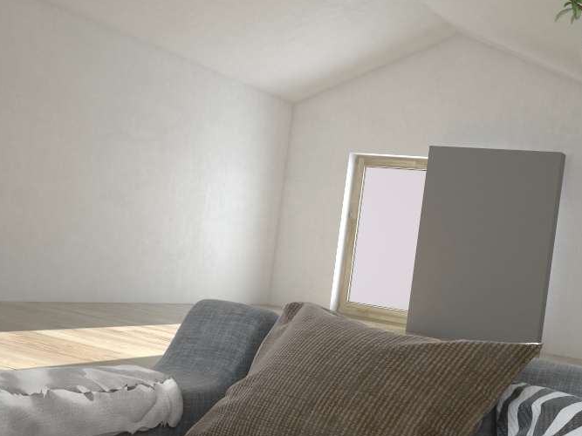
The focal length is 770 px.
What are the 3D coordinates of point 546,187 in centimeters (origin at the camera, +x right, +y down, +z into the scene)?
(282, -34, 835)

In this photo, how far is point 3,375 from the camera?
4.04 ft

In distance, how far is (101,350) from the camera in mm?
5147

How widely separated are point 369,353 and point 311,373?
101 millimetres

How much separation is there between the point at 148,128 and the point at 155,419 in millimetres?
7538

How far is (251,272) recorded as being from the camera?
33.9ft

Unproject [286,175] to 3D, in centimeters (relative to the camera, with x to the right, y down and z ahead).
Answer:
(-5, -57, 1073)

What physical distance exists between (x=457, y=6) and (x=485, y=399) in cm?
717

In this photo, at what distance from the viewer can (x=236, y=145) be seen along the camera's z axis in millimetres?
9875

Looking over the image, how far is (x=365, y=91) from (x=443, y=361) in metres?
9.20

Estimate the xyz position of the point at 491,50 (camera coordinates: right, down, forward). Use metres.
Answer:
(2.41, -2.02, 9.23)

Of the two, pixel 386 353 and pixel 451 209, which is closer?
pixel 386 353

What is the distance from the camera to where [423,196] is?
30.1 feet

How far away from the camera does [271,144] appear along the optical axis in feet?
34.3

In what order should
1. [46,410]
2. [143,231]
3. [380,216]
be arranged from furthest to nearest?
[380,216] → [143,231] → [46,410]

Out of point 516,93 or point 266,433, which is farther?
point 516,93

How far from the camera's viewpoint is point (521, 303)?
8364 millimetres

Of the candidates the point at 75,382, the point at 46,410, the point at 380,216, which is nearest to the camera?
the point at 46,410

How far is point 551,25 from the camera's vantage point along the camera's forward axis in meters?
6.39

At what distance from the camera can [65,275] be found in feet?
25.9

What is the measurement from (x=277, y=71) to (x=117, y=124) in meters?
2.30

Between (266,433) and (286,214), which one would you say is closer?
(266,433)

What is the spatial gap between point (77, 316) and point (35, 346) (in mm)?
1858
